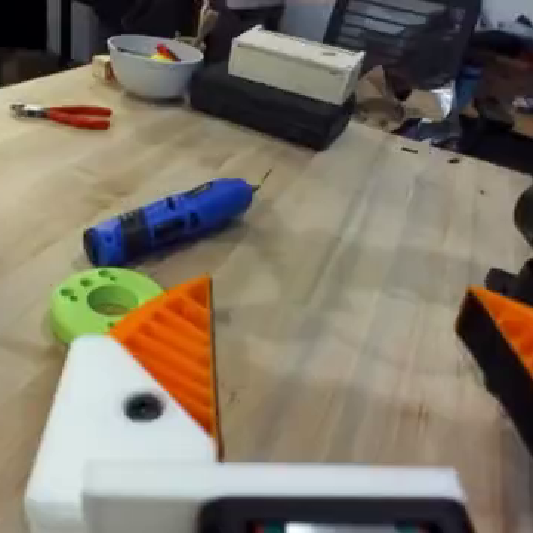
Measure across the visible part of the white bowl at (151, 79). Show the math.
True span ≈ 12.4 cm
Edge pixels: (112, 63), (193, 71)
Apparent span = √((193 − 112)² + (71 − 63)²) = 81 px
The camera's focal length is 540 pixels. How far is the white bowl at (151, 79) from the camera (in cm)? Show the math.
Depth = focal length × true span ÷ apparent span = 540 × 12.4 ÷ 81 = 82.7 cm
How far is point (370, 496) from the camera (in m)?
0.086
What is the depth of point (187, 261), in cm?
50.4
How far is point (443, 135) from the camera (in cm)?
151.9
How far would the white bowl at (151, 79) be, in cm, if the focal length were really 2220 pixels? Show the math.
Depth = focal length × true span ÷ apparent span = 2220 × 12.4 ÷ 81 = 339.9 cm
